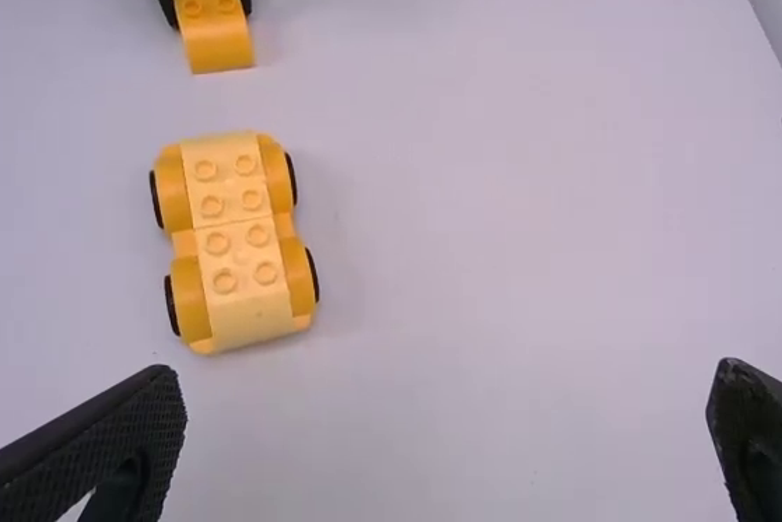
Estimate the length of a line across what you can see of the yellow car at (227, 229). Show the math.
Real span ≈ 9.1 cm
Opposite edges: (207, 136), (253, 342)
Span in the image = √((253 − 207)² + (342 − 136)²) = 211 px
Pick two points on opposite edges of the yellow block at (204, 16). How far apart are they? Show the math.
Real span ≈ 3.1 cm
Opposite edges: (179, 23), (242, 8)
Span in the image = √((242 − 179)² + (23 − 8)²) = 65 px
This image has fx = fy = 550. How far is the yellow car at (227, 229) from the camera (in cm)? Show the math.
Depth = focal length × real span ÷ span in the image = 550 × 9.1 ÷ 211 = 23.7 cm
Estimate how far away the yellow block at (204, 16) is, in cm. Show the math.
Depth = focal length × real span ÷ span in the image = 550 × 3.1 ÷ 65 = 26.2 cm
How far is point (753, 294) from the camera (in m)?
0.35
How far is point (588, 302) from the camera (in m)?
0.31
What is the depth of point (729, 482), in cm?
8.9
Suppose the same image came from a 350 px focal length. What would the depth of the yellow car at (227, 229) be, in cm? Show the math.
Depth = focal length × real span ÷ span in the image = 350 × 9.1 ÷ 211 = 15.1 cm
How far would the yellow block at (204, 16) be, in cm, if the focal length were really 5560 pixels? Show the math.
Depth = focal length × real span ÷ span in the image = 5560 × 3.1 ÷ 65 = 265.2 cm
